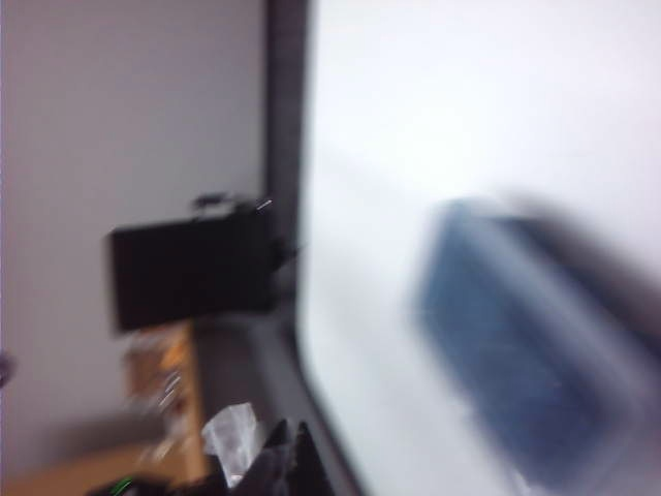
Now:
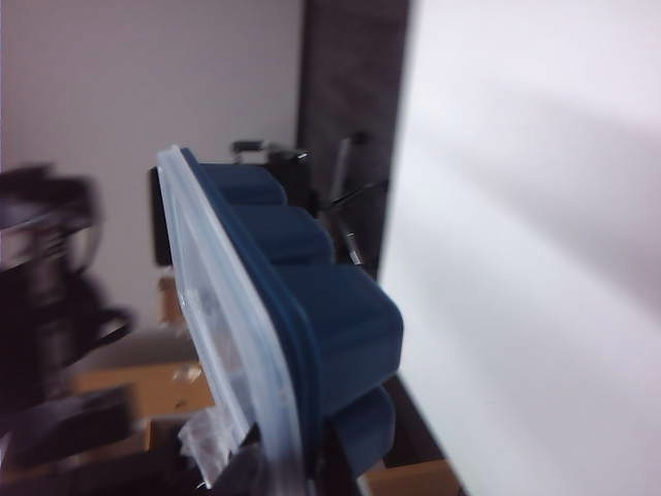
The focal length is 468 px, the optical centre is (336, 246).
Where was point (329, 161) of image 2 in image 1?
[293, 211]
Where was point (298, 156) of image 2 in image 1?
[257, 207]
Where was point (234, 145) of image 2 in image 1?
[194, 203]
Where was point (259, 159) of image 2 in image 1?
[223, 211]
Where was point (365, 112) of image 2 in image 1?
hidden
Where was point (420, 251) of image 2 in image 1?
[331, 269]
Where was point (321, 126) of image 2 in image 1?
[282, 178]
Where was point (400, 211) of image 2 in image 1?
[312, 233]
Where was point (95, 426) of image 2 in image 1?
moved
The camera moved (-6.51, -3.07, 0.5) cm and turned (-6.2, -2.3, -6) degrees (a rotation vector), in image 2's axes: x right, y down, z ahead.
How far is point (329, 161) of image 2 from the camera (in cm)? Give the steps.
Match in image 1: (293, 211)
Lens distortion: small
Without the rotation = (293, 211) rotated by (6.2, 2.3, 6) degrees = (318, 156)
Disparity in x = 318 - 329 = -11 px
Pixels from centre = 318 - 336 = -18 px
Depth = (focal length × move right - pixels from centre × move ahead) / disparity = (468 × (-6.51) - (-18) × 0.5) / (-11) = (-3046.68 - (-9)) / (-11) = -3037.68 / (-11) = 276.2 cm
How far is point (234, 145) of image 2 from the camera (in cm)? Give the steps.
Match in image 1: (194, 203)
Lens distortion: small
Without the rotation = (194, 203) rotated by (6.2, 2.3, 6) degrees = (220, 138)
Disparity in x = 220 - 234 = -14 px
Pixels from centre = 220 - 336 = -116 px
Depth = (focal length × move right - pixels from centre × move ahead) / disparity = (468 × (-6.51) - (-116) × 0.5) / (-14) = (-3046.68 - (-58)) / (-14) = -2988.68 / (-14) = 213.5 cm
